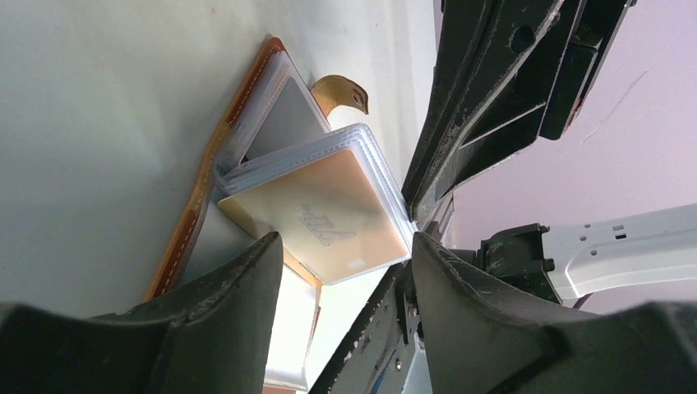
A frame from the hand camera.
**Distance of the point at 669,232 relative to the point at 409,324? [millimeters]**
That's roughly 245 millimetres.

**Distance of the point at 611,141 relative to the point at 663,293? [millimeters]**
That's roughly 310 millimetres.

**Distance of the point at 611,76 relative to the point at 65,168? [millimeters]**
That's roughly 703 millimetres.

**Could you check which is nearer to the camera, the point at 409,324 or the point at 663,293?**
It's the point at 409,324.

**depth of the point at 611,76
[millimeters]**
That's 558 millimetres.

**Give me the depth of the point at 611,141. [millimeters]**
Roughly 585 millimetres from the viewpoint.

